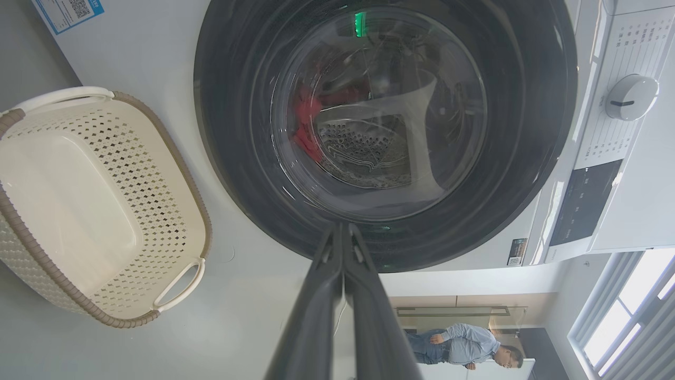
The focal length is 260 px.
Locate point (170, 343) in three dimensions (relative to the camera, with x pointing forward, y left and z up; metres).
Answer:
(0.521, 0.357, -0.332)

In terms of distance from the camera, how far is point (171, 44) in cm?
29.4

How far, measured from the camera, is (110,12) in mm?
276

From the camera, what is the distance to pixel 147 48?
0.30m

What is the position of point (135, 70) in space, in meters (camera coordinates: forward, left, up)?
(0.314, 0.262, 0.148)

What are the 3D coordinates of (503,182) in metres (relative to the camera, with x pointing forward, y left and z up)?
(0.310, -0.201, 0.004)

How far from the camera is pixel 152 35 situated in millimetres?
288

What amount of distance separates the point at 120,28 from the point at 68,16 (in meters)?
0.07

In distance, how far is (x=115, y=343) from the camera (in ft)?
1.34

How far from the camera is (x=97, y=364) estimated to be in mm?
374

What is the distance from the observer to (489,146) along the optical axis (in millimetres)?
313

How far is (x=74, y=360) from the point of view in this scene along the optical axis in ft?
1.13

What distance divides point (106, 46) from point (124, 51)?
2.4 cm

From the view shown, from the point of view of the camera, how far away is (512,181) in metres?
0.30
